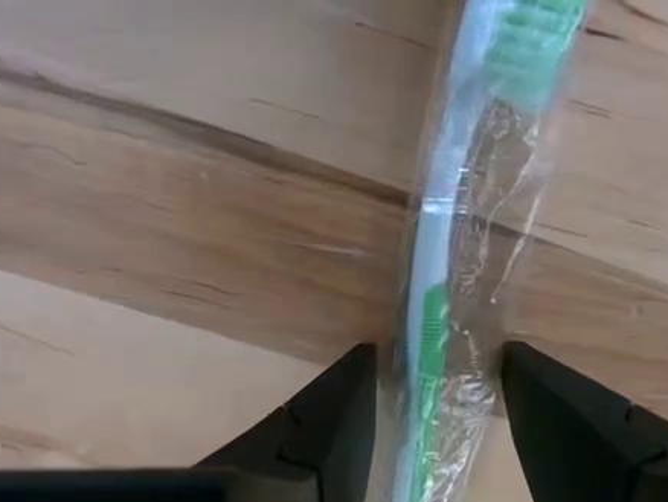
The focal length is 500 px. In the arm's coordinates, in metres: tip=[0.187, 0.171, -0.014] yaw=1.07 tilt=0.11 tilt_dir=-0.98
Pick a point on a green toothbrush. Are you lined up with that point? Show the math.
Green toothbrush: pixel (516, 38)
Going straight down, the gripper lands at: (450, 358)
Offset right in the picture ≈ 0.008 m
Offset up in the picture ≈ 0.064 m
Picture right, in the arm's axes = (cos(yaw), sin(yaw)) = (cos(1.07), sin(1.07)) = (0.480, 0.877)
Picture up, in the arm's axes = (-sin(yaw), cos(yaw)) = (-0.877, 0.480)
Move = offset right × picture right + offset up × picture up = 0.008 × (0.480, 0.877) + 0.064 × (-0.877, 0.480) = (-0.052, 0.038) m
Goal = tip + move = (0.187, 0.171) + (-0.052, 0.038) = (0.135, 0.209) m
Length of the move = √((-0.052)² + 0.038²) = 0.064 m
Lined up (within 0.02 m)? 0.064 ≥ 0.02, so no
